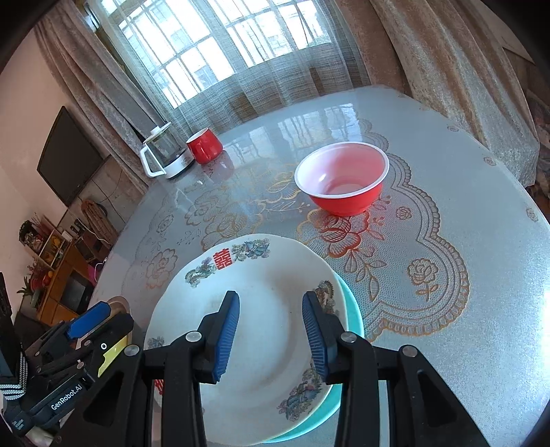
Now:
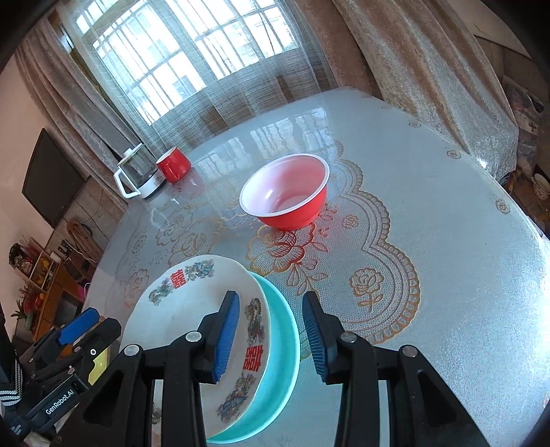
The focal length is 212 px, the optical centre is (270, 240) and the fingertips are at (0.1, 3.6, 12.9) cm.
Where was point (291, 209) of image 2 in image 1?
[351, 194]
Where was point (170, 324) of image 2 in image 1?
[208, 308]
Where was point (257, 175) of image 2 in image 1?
[310, 158]
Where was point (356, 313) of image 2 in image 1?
[414, 301]
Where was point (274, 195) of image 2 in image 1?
[326, 179]
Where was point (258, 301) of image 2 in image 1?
[329, 284]
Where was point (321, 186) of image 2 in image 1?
[384, 174]
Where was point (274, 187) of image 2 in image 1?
[327, 172]
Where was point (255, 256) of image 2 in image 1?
[307, 240]
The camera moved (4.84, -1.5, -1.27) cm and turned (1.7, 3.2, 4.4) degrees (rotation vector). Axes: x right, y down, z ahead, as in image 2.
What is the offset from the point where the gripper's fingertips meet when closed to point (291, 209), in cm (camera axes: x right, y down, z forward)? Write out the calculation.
In image 1: (351, 194)
Lens distortion: too large to triangulate
Depth by eye ≈ 20.8 cm
Right of the camera = (x − centre x) × depth ÷ focal length = (291 − 270) × 20.8 ÷ 212 = 2.1 cm
Down from the camera = (y − centre y) × depth ÷ focal length = (209 − 240) × 20.8 ÷ 212 = -3.0 cm
Offset = (right, down, depth) − fingertips = (2.1, -3.0, 20.8) − (0.1, 3.6, 12.9) = (2.0, -6.6, 7.9) cm
Between the fingers? no
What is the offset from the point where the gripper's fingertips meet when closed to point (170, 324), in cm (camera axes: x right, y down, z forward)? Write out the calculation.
In image 1: (208, 308)
Lens distortion: too large to triangulate
Depth by eye ≈ 22.2 cm
Right of the camera ≈ -12.2 cm
Down from the camera ≈ 10.2 cm
Offset = (right, down, depth) − fingertips = (-12.2, 10.2, 22.2) − (0.1, 3.6, 12.9) = (-12.3, 6.6, 9.3) cm
Between the fingers? no
